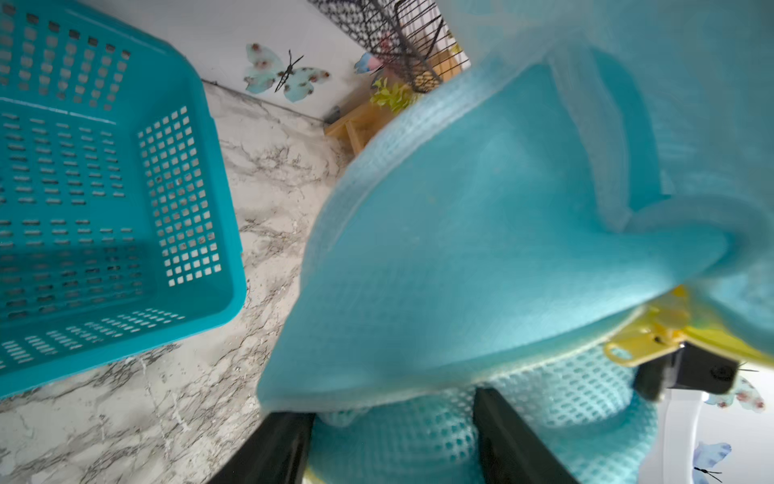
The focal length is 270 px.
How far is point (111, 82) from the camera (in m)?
0.27
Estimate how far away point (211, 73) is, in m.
0.41
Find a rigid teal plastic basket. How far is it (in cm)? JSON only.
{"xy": [105, 167], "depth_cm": 28.5}
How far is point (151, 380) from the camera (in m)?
0.28
